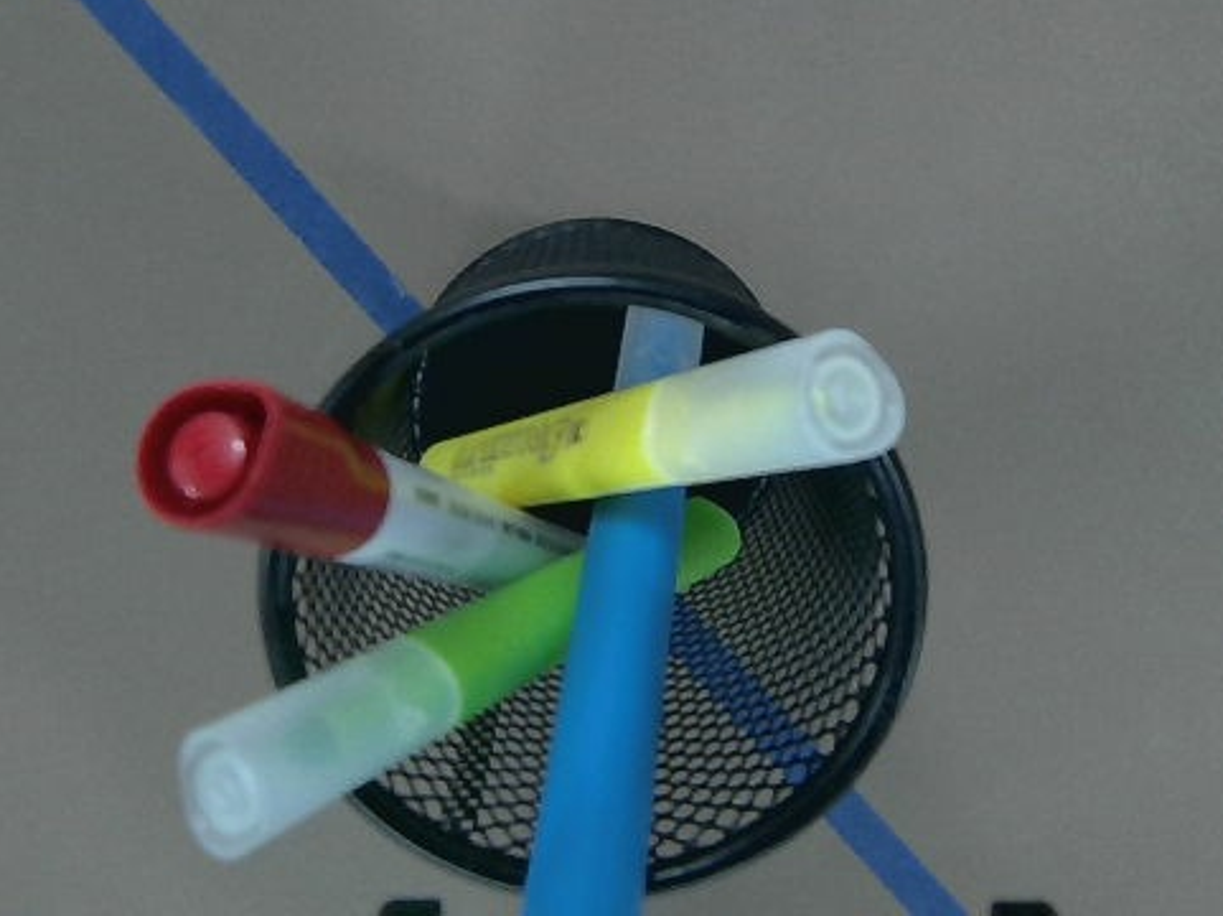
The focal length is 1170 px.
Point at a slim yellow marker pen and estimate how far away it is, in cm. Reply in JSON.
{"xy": [809, 400], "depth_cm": 13.6}
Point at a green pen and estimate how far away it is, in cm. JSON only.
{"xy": [291, 751], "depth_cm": 13.9}
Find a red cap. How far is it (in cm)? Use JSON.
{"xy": [235, 459], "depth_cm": 12.0}
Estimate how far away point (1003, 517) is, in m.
0.256
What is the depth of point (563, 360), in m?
0.240
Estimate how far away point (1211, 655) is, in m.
0.262
